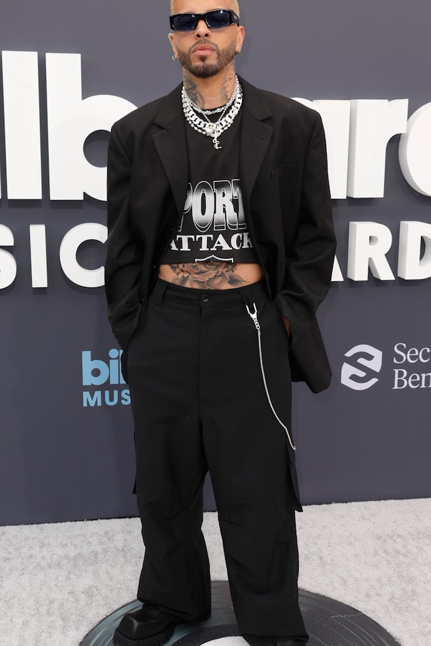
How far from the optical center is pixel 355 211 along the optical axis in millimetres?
2959

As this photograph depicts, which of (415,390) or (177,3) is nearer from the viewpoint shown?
(177,3)

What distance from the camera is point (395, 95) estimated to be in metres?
2.91

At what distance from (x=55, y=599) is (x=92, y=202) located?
1456 mm

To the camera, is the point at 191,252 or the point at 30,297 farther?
the point at 30,297

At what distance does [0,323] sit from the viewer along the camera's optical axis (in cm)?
285

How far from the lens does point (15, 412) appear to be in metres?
2.92

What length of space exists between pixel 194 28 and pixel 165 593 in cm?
160

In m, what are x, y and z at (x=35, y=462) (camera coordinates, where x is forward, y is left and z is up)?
(2.97, 0.74, -0.58)

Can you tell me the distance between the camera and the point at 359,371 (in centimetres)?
311

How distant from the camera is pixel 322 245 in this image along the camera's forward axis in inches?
79.0

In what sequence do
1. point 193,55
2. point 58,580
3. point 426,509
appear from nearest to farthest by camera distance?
1. point 193,55
2. point 58,580
3. point 426,509

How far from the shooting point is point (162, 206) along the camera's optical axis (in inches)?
76.4

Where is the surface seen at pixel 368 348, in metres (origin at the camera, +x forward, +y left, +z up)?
(3.09, -0.65, -0.11)

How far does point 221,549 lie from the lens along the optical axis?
2.78 meters

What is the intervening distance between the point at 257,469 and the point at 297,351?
350 millimetres

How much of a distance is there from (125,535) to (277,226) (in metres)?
1.55

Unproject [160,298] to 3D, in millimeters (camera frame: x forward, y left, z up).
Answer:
(2005, 152, 67)

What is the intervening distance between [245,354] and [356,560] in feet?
3.85

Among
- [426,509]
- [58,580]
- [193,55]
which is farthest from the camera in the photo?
[426,509]

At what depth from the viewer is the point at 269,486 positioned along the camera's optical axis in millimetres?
2008

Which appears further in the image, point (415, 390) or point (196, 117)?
point (415, 390)

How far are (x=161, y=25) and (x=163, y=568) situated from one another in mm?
1946
